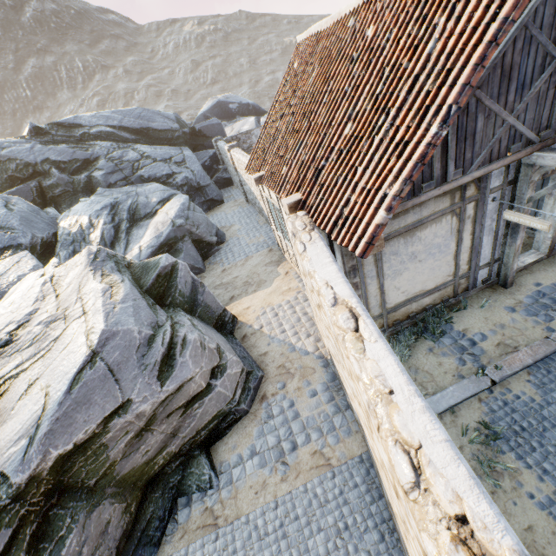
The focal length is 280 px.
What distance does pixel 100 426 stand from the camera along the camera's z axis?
3.77m

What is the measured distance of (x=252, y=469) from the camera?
4848 millimetres

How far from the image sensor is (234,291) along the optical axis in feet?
31.0

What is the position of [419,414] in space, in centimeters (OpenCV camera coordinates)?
(101, 98, 199)

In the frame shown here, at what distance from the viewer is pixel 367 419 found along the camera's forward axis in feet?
9.20

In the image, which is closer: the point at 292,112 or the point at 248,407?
the point at 248,407

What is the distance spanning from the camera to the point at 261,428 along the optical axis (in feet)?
17.6

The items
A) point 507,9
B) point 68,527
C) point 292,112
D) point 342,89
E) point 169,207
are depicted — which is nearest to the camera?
point 507,9

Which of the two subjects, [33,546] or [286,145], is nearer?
[33,546]

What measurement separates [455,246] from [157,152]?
18008 mm

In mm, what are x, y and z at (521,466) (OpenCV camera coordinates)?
(3380, 2621, 3855)

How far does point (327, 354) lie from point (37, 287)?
20.5ft

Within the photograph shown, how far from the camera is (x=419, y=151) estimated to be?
3.35m

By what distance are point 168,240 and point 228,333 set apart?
5061 millimetres

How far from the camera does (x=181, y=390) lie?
4.39 m

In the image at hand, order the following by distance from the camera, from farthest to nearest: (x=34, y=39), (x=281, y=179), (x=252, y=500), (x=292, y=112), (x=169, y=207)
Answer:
(x=34, y=39) > (x=169, y=207) > (x=292, y=112) > (x=281, y=179) > (x=252, y=500)

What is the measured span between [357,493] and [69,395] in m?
4.33

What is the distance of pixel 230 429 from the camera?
5523 millimetres

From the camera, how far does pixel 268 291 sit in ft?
29.1

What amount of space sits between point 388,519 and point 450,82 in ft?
18.6

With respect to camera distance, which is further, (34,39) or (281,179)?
(34,39)

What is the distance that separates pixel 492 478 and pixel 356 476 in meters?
1.83

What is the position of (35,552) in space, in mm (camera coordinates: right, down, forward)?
(-2909, 3294, 3330)
